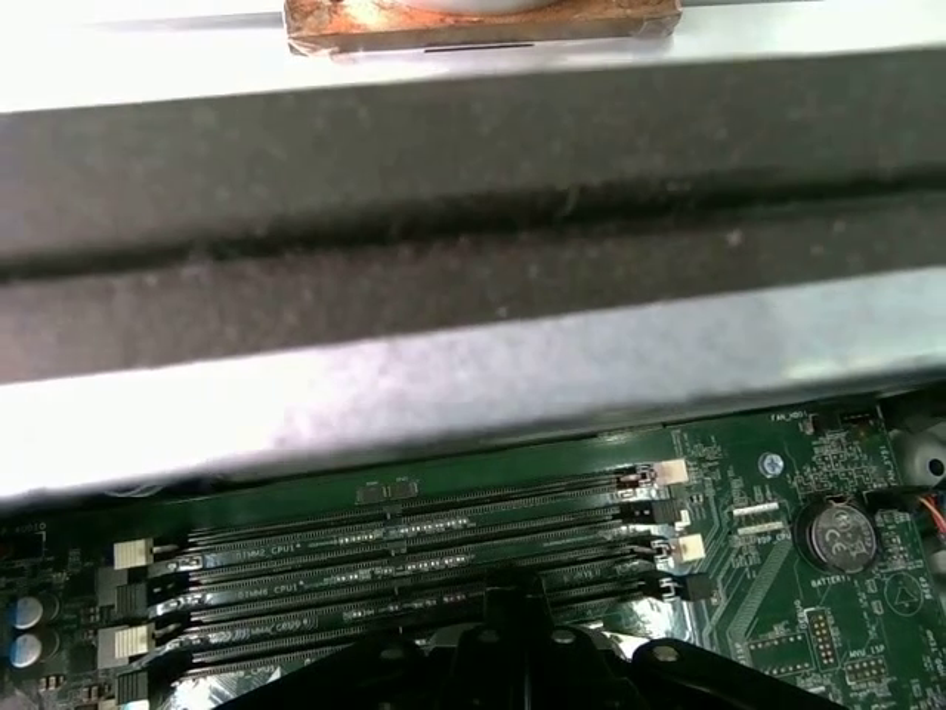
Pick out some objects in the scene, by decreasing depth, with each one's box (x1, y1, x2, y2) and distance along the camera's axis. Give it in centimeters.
copper block: [285, 0, 681, 53]; 22.0 cm
green circuit board: [0, 402, 946, 710]; 17.7 cm
grey metal bar: [0, 268, 946, 498]; 2.8 cm

